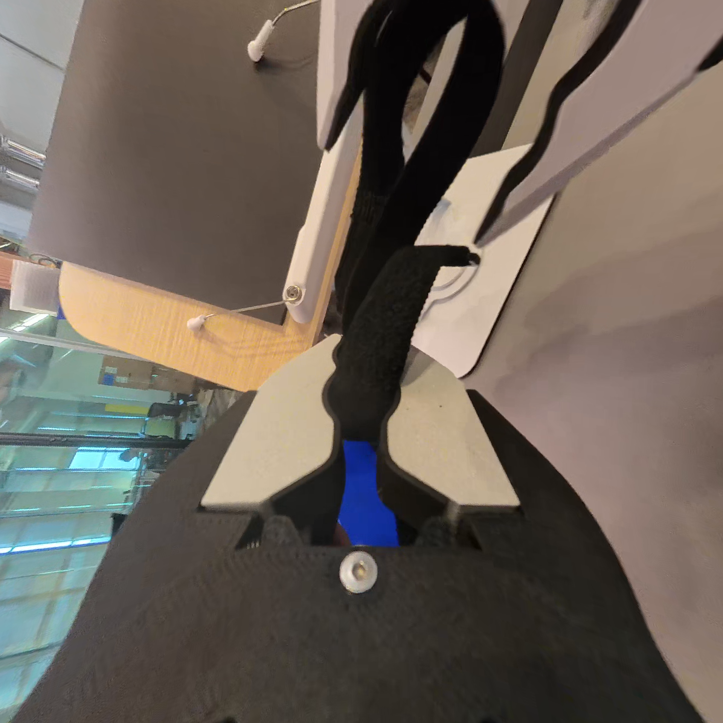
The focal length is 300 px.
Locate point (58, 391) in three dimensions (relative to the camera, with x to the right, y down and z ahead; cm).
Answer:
(-425.1, 42.5, 425.1)

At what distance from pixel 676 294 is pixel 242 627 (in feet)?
0.842

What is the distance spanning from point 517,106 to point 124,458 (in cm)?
640.7

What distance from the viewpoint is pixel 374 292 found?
92mm

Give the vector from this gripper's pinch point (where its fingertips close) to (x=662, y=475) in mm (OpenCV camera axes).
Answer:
(167, 74, 26)

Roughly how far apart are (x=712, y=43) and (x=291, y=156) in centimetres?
20.6

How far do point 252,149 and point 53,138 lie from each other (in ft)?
0.791

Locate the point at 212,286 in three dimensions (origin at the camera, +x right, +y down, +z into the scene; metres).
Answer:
(-0.110, -0.055, 0.225)

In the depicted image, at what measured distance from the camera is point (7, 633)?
3433 millimetres

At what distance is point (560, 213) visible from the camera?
245mm

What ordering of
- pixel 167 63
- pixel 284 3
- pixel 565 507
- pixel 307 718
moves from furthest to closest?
pixel 167 63 → pixel 284 3 → pixel 565 507 → pixel 307 718

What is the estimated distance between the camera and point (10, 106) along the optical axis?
2.759m

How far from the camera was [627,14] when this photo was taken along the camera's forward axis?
6.7 centimetres

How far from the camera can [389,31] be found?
0.280 feet

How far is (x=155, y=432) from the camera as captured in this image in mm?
4809

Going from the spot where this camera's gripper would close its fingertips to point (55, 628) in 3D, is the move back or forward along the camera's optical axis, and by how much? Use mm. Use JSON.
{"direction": "forward", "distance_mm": 3481}

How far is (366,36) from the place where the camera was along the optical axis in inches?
3.27

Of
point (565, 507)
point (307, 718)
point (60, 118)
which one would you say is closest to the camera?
point (307, 718)

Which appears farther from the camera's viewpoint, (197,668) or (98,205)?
(98,205)

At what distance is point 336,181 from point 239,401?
163 millimetres

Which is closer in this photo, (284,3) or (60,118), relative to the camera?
(284,3)

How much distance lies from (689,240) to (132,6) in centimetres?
44.9

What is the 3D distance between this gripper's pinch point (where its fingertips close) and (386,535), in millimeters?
189

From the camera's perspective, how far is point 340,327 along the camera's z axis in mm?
269

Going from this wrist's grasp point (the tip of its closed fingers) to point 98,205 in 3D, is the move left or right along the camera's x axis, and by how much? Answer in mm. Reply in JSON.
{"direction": "left", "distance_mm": 222}

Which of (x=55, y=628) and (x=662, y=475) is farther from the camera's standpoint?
(x=55, y=628)

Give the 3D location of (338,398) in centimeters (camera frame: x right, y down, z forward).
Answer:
(-0.7, 1.2, 9.6)
